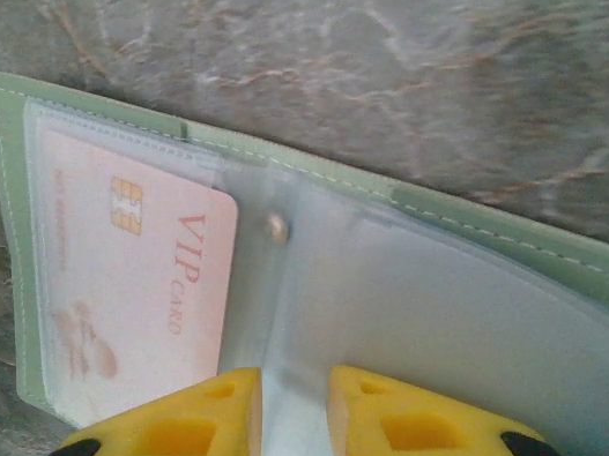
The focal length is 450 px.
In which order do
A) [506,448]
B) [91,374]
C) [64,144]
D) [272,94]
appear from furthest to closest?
[91,374] > [64,144] > [272,94] > [506,448]

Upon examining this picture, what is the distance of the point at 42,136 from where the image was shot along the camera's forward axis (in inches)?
4.42

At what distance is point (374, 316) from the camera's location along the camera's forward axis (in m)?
0.085

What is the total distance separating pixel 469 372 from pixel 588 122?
0.044 metres

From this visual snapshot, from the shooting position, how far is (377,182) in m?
0.080

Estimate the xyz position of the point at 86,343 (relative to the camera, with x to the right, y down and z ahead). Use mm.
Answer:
(-63, 33, 129)

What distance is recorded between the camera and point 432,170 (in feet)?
0.249

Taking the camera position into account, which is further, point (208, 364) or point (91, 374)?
point (91, 374)

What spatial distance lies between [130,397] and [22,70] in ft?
0.305

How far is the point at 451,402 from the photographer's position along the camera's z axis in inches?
2.91

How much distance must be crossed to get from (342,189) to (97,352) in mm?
90

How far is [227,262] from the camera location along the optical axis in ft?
0.321

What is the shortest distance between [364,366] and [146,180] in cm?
6.1

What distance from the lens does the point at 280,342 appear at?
0.322 feet

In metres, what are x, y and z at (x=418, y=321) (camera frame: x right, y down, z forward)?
(0.020, 0.017, 0.081)

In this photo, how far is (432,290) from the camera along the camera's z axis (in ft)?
0.257

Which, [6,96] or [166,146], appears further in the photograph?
[6,96]

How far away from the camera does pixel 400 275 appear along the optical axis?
81 millimetres

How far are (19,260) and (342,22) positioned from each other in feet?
0.389

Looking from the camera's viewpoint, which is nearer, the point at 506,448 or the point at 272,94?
the point at 506,448

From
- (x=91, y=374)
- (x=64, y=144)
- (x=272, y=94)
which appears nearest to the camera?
(x=272, y=94)

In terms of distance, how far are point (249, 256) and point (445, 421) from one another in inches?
1.89

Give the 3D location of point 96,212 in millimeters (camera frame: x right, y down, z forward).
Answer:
(-52, -4, 111)
